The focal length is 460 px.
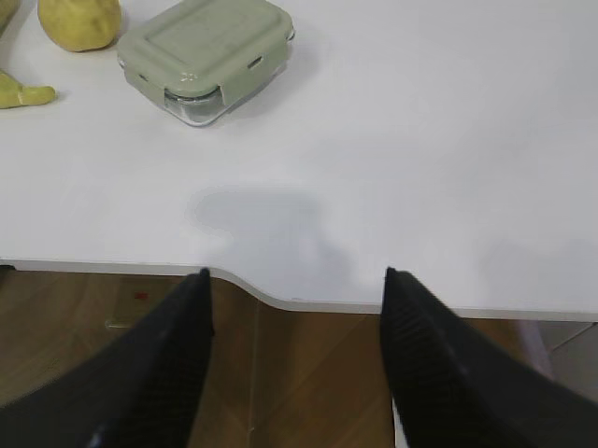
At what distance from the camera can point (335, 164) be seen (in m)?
0.392

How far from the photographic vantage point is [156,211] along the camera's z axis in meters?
0.354

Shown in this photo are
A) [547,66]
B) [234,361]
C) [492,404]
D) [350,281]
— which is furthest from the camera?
[234,361]

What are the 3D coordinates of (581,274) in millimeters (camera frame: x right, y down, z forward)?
(210, 51, 347)

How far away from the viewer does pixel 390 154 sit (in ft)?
1.319

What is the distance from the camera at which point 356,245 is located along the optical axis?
349mm

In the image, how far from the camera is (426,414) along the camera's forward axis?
9.0cm

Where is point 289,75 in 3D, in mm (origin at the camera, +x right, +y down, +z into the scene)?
(-12, -130, 451)

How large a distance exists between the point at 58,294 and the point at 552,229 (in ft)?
3.813

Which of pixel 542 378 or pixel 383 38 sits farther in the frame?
pixel 383 38

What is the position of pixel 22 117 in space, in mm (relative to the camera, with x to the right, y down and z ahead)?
(-240, -78, 399)

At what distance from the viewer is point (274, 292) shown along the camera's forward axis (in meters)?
0.324

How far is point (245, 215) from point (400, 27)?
294mm

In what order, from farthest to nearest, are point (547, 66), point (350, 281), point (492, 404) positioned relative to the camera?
point (547, 66), point (350, 281), point (492, 404)

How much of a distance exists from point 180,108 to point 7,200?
0.147 m

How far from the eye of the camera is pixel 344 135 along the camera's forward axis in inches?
16.20

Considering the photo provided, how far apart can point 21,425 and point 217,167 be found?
0.330m

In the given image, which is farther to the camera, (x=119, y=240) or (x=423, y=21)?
(x=423, y=21)

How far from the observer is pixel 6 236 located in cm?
33.3

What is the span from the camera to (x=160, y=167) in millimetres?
378

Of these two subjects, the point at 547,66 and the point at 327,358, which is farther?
the point at 327,358

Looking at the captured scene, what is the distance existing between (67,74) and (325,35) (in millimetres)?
258

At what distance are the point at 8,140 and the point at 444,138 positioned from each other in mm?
374
